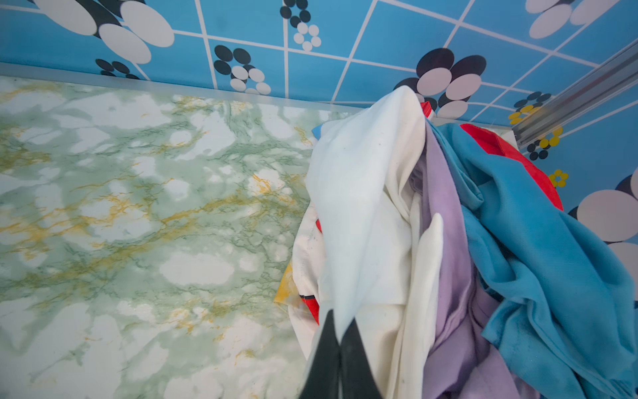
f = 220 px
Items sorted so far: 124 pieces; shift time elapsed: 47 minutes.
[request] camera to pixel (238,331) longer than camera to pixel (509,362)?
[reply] Yep
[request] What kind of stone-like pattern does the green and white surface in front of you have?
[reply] Marble
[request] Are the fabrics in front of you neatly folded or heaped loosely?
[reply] They are heaped loosely in a rumpled pile.
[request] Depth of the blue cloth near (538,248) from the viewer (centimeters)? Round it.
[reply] 15
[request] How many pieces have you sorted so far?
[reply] 124 pieces
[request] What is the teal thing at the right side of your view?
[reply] It is a piece of teal fabric.
